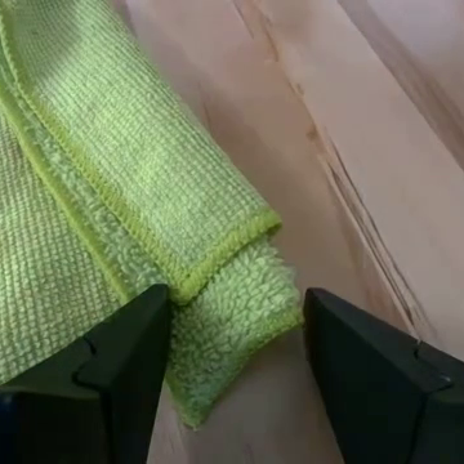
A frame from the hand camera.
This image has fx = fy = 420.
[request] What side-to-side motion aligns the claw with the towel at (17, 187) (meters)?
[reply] left: 0.07 meters
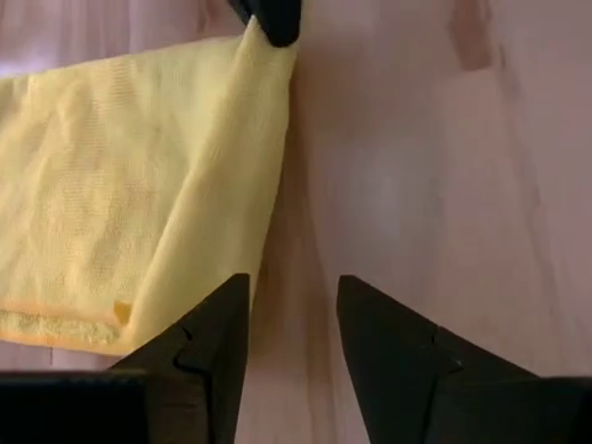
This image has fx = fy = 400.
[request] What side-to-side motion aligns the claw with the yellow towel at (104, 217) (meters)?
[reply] left: 0.09 meters
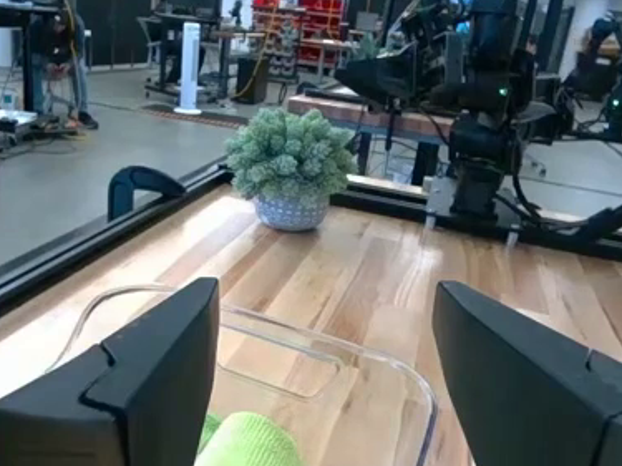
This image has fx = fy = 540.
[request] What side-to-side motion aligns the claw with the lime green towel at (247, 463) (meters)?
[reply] left: 0.03 meters
